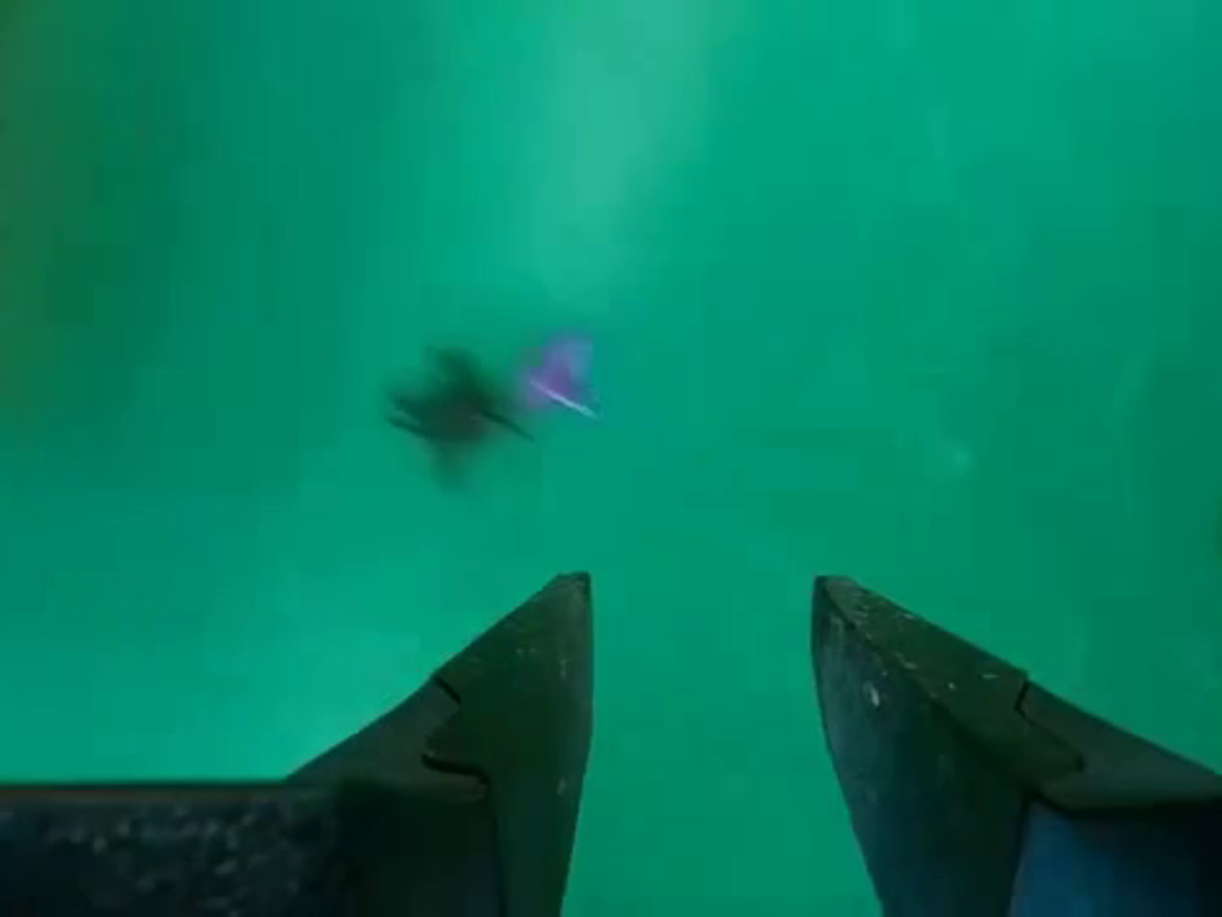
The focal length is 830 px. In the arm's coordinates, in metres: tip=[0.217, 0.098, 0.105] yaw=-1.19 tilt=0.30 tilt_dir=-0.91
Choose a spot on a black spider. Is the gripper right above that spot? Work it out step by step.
Black spider: at (449, 406)
Spot straight below the gripper: (549, 432)
Offset right in the image ≈ -0.026 m
Offset up in the image ≈ 0.008 m
Image right, in the arm's axes = (cos(yaw), sin(yaw)) = (cos(-1.19), sin(-1.19)) = (0.372, -0.928)
Image up, in the arm's axes = (-sin(yaw), cos(yaw)) = (0.928, 0.372)
Move = offset right · image right + offset up · image up = -0.026 · (0.372, -0.928) + 0.008 · (0.928, 0.372) = (-0.002, 0.027) m
Goal = tip + move = (0.217, 0.098) + (-0.002, 0.027) = (0.215, 0.125) m
Length of the move = √((-0.002)² + 0.027²) = 0.027 m
Lined up (within 0.02 m)? 0.027 ≥ 0.02, so no
